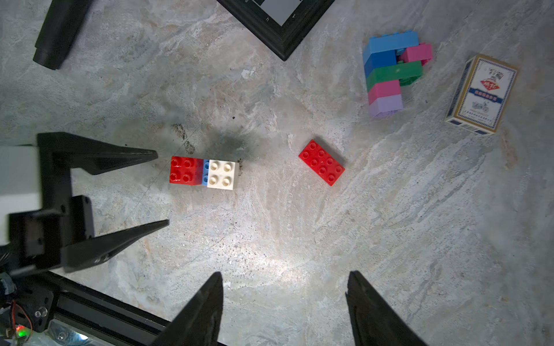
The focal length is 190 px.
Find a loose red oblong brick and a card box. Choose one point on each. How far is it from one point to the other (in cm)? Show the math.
Loose red oblong brick: pixel (321, 163), depth ≈ 28.0 cm
Card box: pixel (480, 95), depth ≈ 26.6 cm
Gap in the image plane ≈ 23.3 cm
Depth gap = 28.0 − 26.6 = 1.4 cm
Straight-line distance = √(gap in the image plane² + depth gap²) = √(23.3² + 1.4²) = 23.3 cm
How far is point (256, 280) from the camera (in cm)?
30.4
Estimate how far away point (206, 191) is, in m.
0.31
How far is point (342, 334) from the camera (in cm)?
29.4
